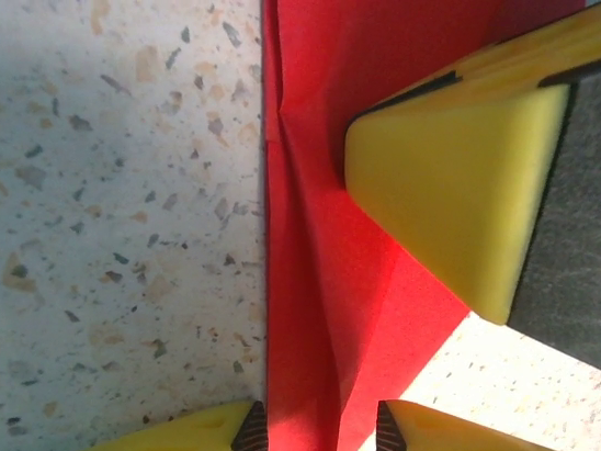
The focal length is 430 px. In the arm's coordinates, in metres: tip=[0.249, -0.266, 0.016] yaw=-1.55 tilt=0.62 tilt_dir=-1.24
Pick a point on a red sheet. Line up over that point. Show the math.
Red sheet: pixel (360, 317)
Where the gripper would land: (303, 405)
Error right in the image ≈ 0.014 m
Error up in the image ≈ 0.019 m
Image right, in the arm's axes = (cos(yaw), sin(yaw)) = (cos(-1.55), sin(-1.55)) = (0.021, -1.000)
Image up, in the arm's axes = (-sin(yaw), cos(yaw)) = (1.000, 0.021)
Move = error right × image right + error up × image up = 0.014 × (0.021, -1.000) + 0.019 × (1.000, 0.021) = (0.019, -0.014) m
New position = tip + move = (0.249, -0.266) + (0.019, -0.014) = (0.268, -0.280) m
Length of the move = √(0.019² + (-0.014)²) = 0.024 m
Lined up to begin with (within 0.02 m)? 0.024 ≥ 0.02, so no
